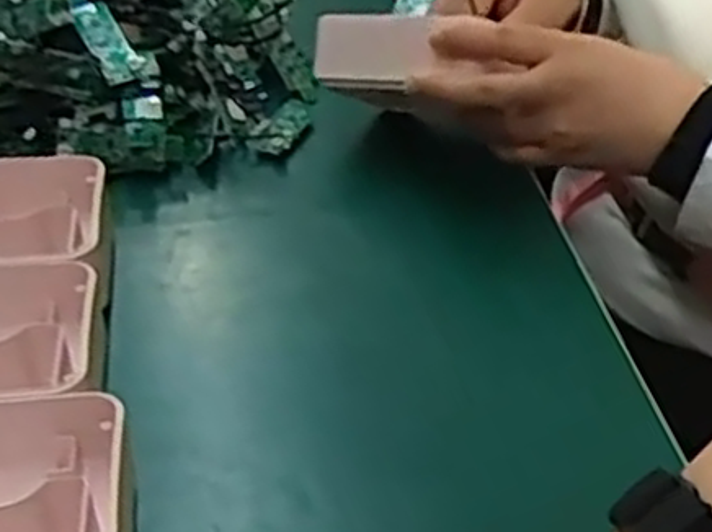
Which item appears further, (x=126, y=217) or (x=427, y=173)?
(x=427, y=173)

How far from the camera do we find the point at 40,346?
0.510 meters

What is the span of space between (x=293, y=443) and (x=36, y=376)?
4.62 inches

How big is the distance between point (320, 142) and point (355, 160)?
25mm

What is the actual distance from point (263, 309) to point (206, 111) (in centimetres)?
18.4

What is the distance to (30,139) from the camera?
0.646 metres

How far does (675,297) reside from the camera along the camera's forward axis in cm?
75.9

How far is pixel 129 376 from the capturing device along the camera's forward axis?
53.3 cm

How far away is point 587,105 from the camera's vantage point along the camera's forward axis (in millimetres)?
636

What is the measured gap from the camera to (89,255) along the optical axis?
1.808 ft

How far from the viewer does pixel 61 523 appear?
0.440 metres

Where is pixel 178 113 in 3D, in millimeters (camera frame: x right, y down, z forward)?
(-110, -94, 731)

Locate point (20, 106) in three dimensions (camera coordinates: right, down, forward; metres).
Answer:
(-0.192, -0.090, 0.684)

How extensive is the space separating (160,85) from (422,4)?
17.2 cm

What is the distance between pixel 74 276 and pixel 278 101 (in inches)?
10.31

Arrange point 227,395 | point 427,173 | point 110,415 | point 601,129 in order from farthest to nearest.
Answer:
point 427,173 > point 601,129 > point 227,395 > point 110,415

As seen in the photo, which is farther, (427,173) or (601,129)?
(427,173)

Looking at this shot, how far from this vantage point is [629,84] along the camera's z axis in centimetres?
63.6

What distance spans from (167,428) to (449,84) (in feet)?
0.873

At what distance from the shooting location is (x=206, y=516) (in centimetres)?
47.0

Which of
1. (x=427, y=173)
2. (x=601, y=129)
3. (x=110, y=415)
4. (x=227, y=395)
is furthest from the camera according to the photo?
(x=427, y=173)

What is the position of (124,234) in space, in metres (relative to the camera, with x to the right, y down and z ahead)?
(-0.129, -0.016, 0.649)
